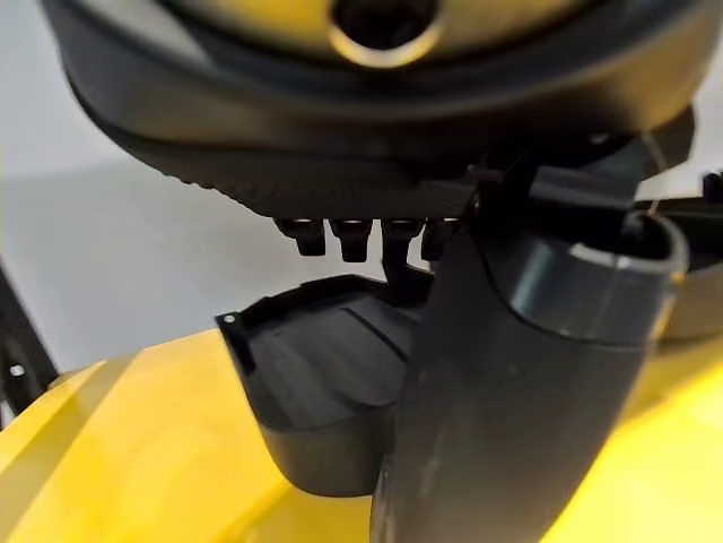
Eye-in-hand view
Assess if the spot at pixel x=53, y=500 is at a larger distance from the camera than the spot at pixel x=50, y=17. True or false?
True.
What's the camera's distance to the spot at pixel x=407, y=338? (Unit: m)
0.131 meters.
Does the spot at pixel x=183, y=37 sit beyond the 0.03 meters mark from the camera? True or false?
True.
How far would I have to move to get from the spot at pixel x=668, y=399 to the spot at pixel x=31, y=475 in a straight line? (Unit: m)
0.231 meters.
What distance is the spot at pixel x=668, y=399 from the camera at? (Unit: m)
0.124 meters.
